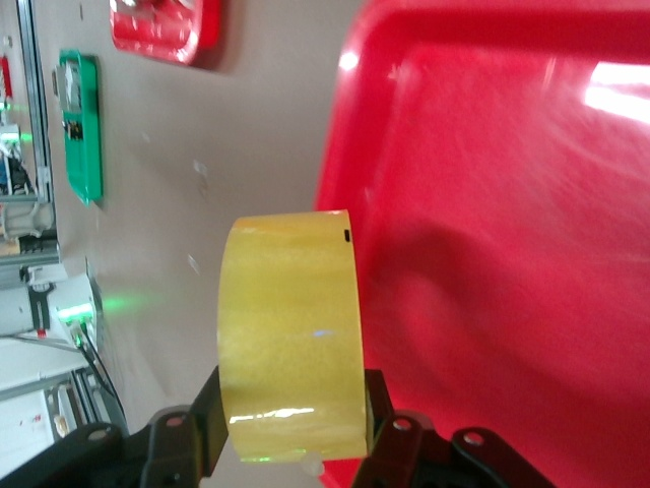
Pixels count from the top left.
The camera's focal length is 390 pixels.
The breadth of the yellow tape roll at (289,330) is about 2 inches.
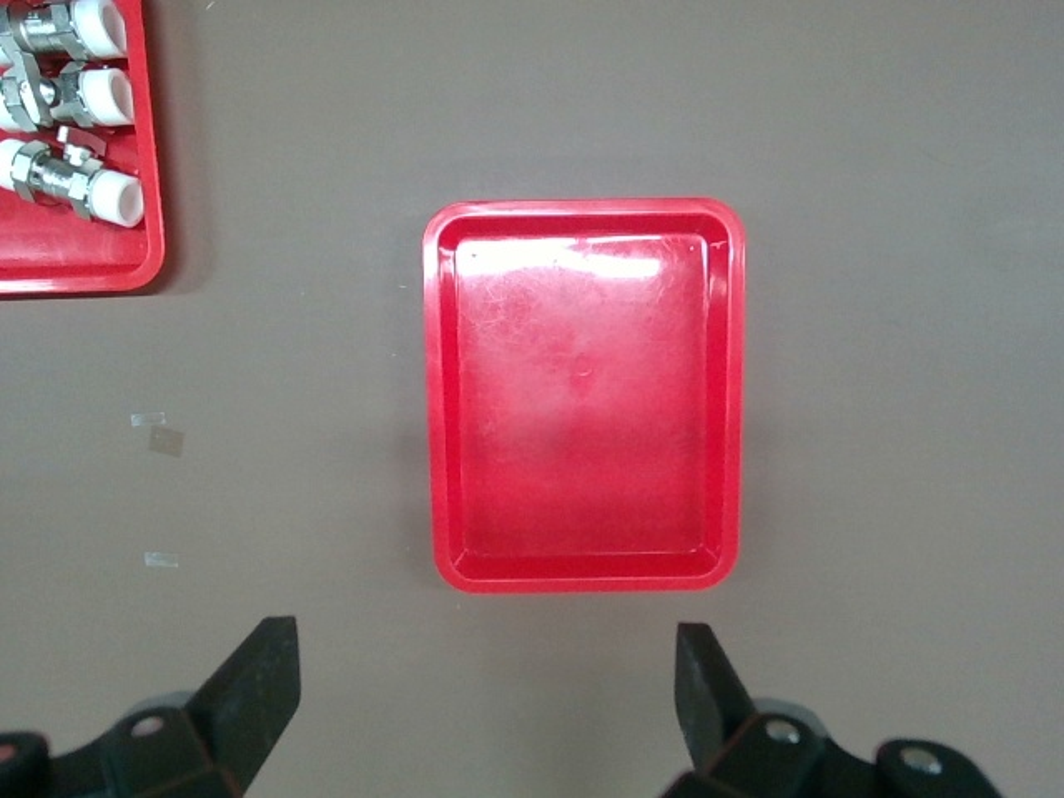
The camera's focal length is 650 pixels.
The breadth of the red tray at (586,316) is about 10 inches.
